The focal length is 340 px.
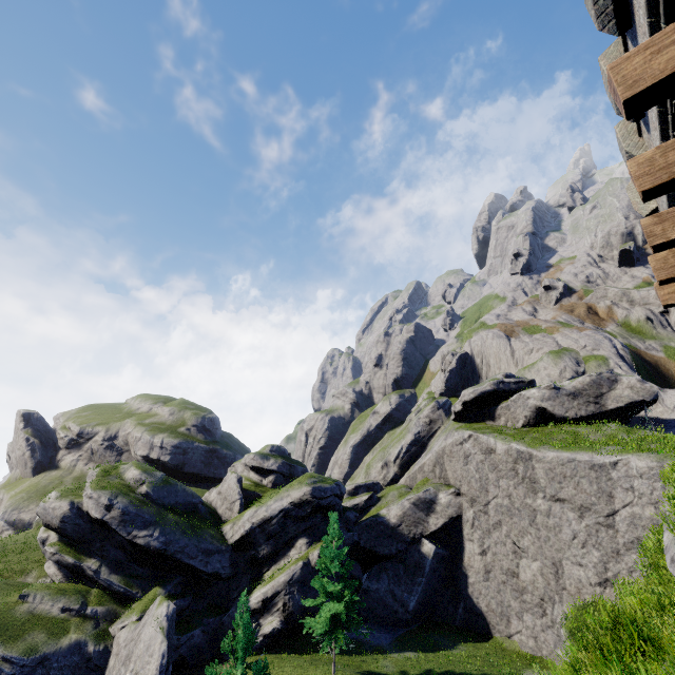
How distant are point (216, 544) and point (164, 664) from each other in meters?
9.89

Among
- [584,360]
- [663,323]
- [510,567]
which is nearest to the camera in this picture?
[510,567]

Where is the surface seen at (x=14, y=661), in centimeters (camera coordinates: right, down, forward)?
(-2160, 2167, 2255)

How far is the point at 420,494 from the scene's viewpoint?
3616cm

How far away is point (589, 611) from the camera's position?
808 inches

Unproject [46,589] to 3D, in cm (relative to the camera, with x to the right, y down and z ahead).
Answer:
(-2350, 2034, 2730)

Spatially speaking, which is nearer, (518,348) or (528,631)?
(528,631)

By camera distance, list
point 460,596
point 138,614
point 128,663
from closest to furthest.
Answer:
point 128,663 < point 138,614 < point 460,596

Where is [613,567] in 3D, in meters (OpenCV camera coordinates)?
(18.85, 15.75, 23.06)

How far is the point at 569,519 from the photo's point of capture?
25.6 m

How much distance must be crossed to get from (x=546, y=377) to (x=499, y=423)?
1531 cm

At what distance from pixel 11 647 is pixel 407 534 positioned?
3194 cm

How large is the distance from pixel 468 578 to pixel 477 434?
45.8 feet

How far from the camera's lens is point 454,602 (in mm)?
33844

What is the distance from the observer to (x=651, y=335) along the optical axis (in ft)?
186

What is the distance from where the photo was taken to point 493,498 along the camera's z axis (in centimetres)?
3209

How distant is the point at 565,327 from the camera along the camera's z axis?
2352 inches

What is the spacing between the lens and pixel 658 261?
6098 mm

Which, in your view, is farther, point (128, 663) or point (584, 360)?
point (584, 360)

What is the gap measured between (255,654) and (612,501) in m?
29.7

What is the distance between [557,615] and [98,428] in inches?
2659

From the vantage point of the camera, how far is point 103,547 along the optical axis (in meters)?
30.3

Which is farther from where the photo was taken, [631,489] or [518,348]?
[518,348]
